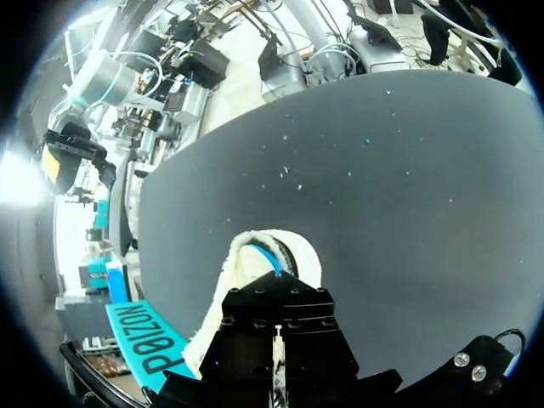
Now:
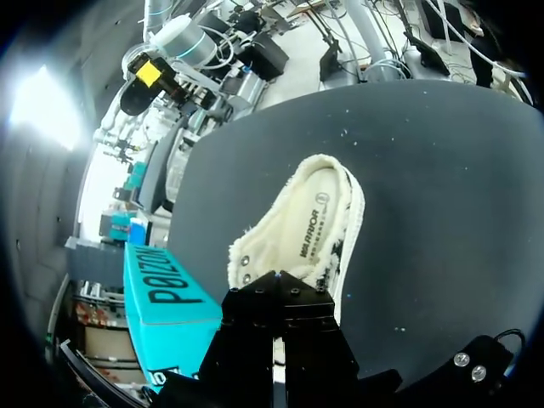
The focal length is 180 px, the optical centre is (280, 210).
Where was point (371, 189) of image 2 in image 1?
[327, 251]
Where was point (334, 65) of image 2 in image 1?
[274, 61]
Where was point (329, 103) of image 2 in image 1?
[261, 127]
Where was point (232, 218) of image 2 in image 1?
[190, 278]
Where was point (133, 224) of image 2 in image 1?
[110, 271]
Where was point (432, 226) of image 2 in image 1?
[407, 285]
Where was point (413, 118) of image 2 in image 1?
[377, 135]
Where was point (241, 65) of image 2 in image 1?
[183, 78]
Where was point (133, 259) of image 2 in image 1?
[117, 326]
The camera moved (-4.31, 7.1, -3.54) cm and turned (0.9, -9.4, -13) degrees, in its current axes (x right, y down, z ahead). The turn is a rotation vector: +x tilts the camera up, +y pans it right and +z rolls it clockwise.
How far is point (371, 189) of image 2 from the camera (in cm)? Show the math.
Same point in image 1: (327, 251)
Lens distortion: too large to triangulate
Depth ≈ 17.6 cm
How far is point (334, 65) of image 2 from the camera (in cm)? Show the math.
Same point in image 1: (274, 61)
Lens distortion: too large to triangulate
Depth ≈ 75.4 cm
